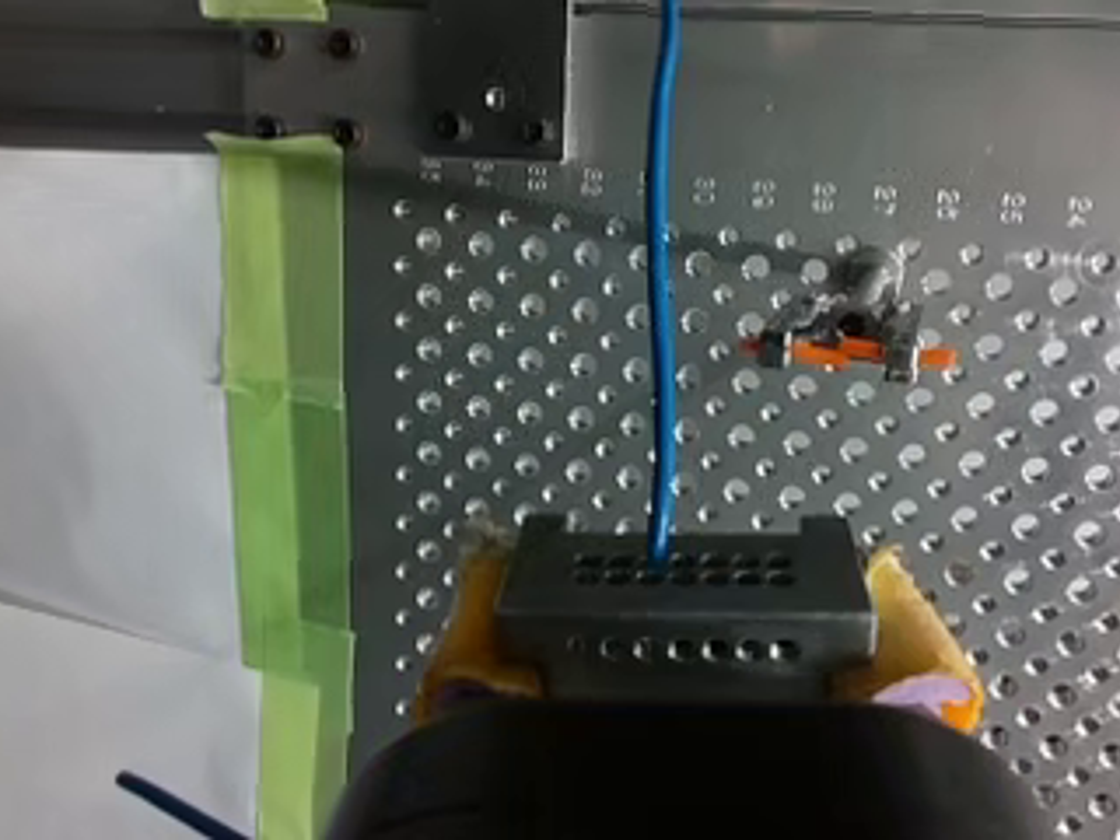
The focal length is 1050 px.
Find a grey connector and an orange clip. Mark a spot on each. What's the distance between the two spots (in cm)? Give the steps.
Grey connector: pixel (684, 593), depth: about 12.6 cm
Orange clip: pixel (848, 344), depth: about 20.4 cm
Gap across the image: about 5.0 cm
Depth gap = 20.4 - 12.6 = 7.8 cm
Total distance = sqrt(gap across the image^2 + depth gap^2) = sqrt(5.0^2 + 7.8^2) = 9.3 cm
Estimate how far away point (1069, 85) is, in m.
0.33
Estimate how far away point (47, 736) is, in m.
0.49
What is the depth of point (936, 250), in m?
0.35
